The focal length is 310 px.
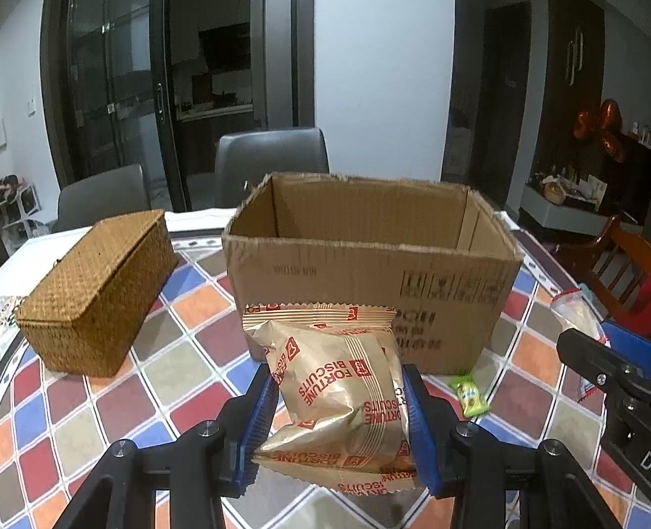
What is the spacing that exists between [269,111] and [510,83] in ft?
7.738

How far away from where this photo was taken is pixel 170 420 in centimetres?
24.3

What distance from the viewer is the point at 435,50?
3.361 feet

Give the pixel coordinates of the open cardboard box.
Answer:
(370, 273)

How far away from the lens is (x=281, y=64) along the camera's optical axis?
121.2cm

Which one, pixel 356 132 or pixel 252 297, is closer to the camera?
pixel 252 297

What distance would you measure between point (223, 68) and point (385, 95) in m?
2.757

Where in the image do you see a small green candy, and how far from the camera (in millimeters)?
[470, 396], 247 millimeters

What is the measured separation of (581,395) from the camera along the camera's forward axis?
10.4cm

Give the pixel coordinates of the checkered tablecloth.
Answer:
(68, 428)

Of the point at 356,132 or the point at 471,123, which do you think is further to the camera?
the point at 471,123

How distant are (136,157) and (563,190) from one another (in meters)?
2.814

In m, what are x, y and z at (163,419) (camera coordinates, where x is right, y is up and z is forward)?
(-0.162, -0.148, 0.242)

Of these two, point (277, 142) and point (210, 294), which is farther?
point (277, 142)

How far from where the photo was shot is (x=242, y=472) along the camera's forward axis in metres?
0.062

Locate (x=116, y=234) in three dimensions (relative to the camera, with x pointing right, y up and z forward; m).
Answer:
(-0.311, 0.051, 0.377)

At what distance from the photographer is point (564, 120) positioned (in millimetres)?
1683

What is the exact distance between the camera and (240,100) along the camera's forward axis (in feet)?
10.098

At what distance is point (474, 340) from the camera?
0.804 ft

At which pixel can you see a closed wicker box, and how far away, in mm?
(97, 298), 265 mm

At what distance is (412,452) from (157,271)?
1.406 ft
